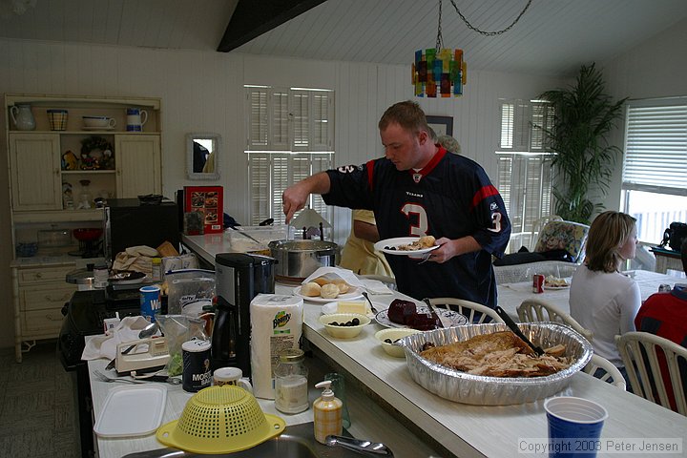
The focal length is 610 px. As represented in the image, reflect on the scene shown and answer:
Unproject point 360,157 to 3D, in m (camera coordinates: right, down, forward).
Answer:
(0.17, -0.72, 6.22)

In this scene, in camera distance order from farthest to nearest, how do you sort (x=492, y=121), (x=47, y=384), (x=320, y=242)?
(x=492, y=121)
(x=47, y=384)
(x=320, y=242)

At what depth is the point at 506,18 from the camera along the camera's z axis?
5746mm

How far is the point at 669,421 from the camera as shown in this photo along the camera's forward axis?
116cm

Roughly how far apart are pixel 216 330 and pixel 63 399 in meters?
2.83

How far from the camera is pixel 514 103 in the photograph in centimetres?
695

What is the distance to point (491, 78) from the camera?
6.79m

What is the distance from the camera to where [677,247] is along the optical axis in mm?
5535

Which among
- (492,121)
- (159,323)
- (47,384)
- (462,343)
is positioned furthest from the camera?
(492,121)

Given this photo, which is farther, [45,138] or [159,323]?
[45,138]

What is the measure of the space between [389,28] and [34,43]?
9.79 feet

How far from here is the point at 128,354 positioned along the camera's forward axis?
2.00 m

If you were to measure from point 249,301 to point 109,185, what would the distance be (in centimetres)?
376

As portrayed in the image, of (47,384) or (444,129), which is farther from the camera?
(444,129)

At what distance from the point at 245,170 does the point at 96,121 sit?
138cm

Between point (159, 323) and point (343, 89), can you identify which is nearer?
point (159, 323)

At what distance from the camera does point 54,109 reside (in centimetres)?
484

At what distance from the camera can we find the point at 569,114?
23.1 feet

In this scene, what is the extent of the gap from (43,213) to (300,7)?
8.61ft

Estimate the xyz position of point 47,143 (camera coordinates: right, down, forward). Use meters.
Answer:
(-2.30, -0.66, 4.73)

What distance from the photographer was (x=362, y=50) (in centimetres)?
587

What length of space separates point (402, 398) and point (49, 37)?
4.68 m

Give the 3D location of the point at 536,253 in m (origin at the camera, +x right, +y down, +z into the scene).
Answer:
(1.76, 0.22, 5.57)
